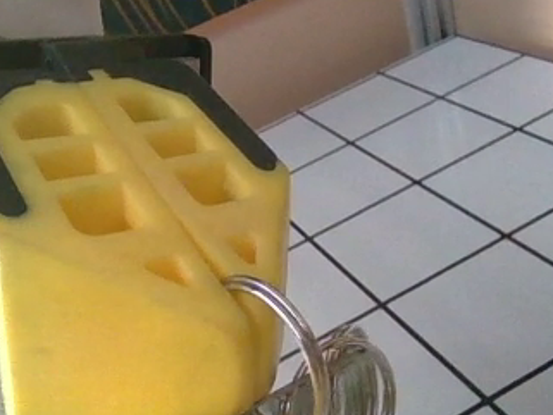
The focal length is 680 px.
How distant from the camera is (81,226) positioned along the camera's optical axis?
9.4 cm

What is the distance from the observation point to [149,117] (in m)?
0.122

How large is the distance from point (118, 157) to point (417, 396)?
1.057 feet

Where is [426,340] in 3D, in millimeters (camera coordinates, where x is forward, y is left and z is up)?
(420, -89, -80)

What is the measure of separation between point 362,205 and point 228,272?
1.537 feet

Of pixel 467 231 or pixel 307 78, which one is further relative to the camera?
pixel 307 78

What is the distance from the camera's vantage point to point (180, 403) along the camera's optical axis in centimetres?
8.7

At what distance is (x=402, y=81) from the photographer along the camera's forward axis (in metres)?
0.719

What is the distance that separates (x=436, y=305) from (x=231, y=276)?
37.1 centimetres

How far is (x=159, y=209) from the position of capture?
9.6 centimetres

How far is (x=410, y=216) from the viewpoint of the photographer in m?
0.525

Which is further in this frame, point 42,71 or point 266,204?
point 42,71

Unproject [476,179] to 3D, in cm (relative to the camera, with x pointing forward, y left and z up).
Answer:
(54.2, -15.1, 2.1)

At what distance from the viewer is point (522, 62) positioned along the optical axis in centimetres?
68.0

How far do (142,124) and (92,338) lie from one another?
4.2 cm

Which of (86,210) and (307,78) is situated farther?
(307,78)

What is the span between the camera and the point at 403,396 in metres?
0.389

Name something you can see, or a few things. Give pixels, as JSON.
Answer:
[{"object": "keyring", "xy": [314, 365]}]
